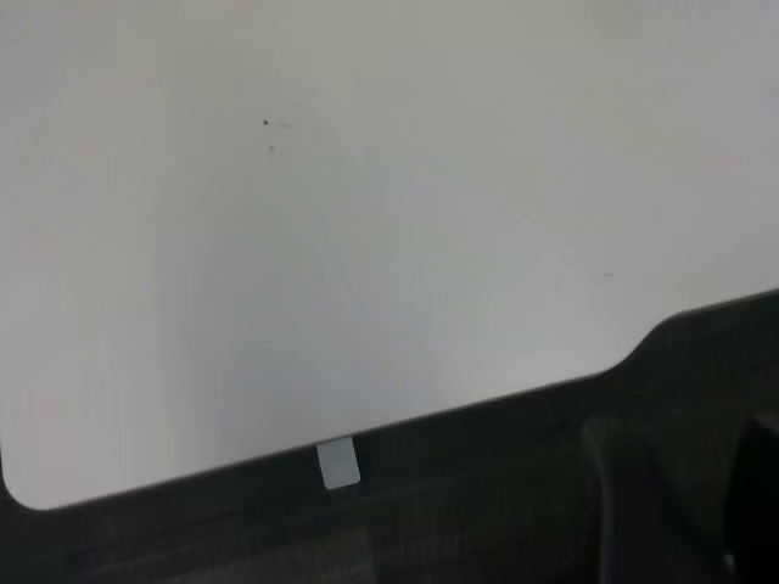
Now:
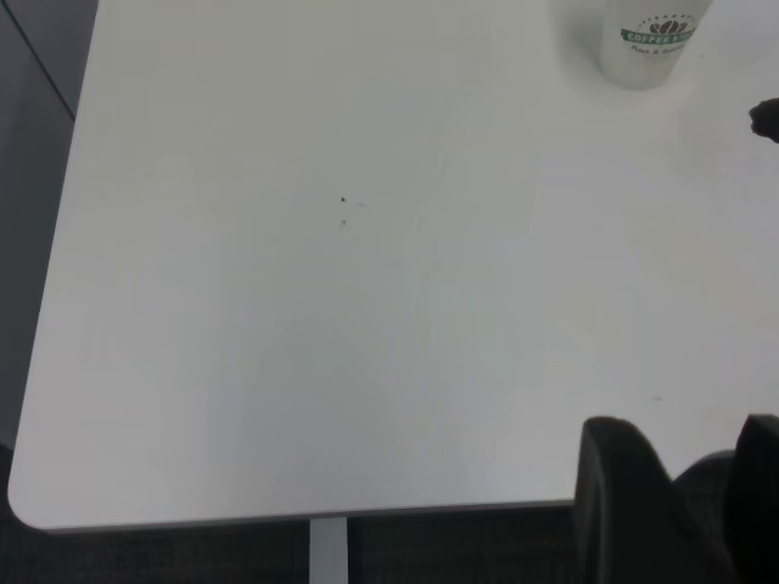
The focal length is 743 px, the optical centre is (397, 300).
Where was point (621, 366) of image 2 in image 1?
[573, 249]
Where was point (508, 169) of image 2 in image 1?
[434, 58]
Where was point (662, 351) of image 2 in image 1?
[611, 225]
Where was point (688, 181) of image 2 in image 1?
[618, 39]
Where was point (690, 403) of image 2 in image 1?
[642, 272]
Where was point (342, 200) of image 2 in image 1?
[264, 122]
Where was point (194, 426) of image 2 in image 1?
[175, 384]
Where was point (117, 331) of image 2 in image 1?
[75, 304]
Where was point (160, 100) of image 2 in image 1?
[52, 42]
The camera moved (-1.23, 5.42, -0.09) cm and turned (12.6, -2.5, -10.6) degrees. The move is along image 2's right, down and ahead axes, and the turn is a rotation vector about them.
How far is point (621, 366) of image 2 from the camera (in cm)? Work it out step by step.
Match in image 1: (573, 249)
Lens distortion: small
Without the rotation = (573, 249) rotated by (-12.6, 2.5, 10.6) degrees = (602, 450)
Parallax in y = 450 - 366 = 84 px
Pixels from centre = 450 - 300 = 150 px
Depth = (focal length * move down - pixels from centre * move ahead) / parallax = (743 * 5.42 - 150 * (-0.09)) / 84 = (4027.06 - (-13.5)) / 84 = 4040.56 / 84 = 48.1 cm
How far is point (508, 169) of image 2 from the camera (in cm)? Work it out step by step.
Match in image 1: (434, 58)
Lens distortion: small
Without the rotation = (434, 58) rotated by (-12.6, 2.5, 10.6) degrees = (492, 241)
Parallax in y = 241 - 169 = 72 px
Pixels from centre = 241 - 300 = -59 px
Depth = (focal length * move down - pixels from centre * move ahead) / parallax = (743 * 5.42 - (-59) * (-0.09)) / 72 = (4027.06 - 5.31) / 72 = 4021.75 / 72 = 55.9 cm
